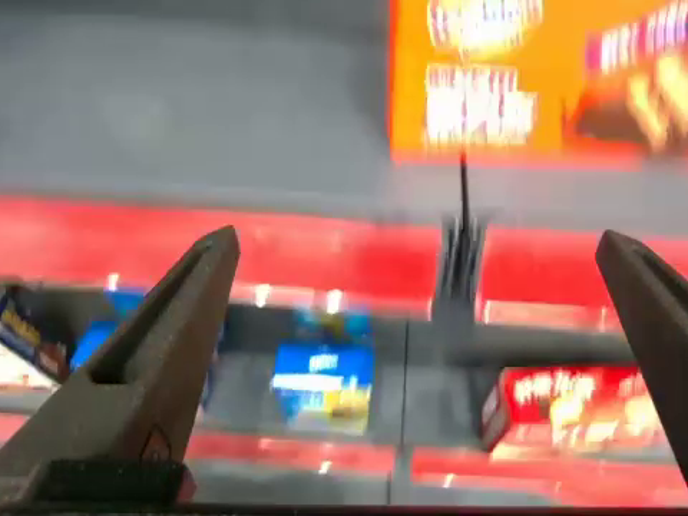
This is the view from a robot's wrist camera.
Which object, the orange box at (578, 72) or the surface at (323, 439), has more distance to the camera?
The surface at (323, 439)
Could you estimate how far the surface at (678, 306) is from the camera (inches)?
3.5 inches
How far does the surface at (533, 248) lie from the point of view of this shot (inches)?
8.6 inches
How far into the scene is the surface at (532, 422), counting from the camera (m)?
0.466 meters
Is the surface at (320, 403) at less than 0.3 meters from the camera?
No
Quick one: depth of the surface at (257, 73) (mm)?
283 millimeters
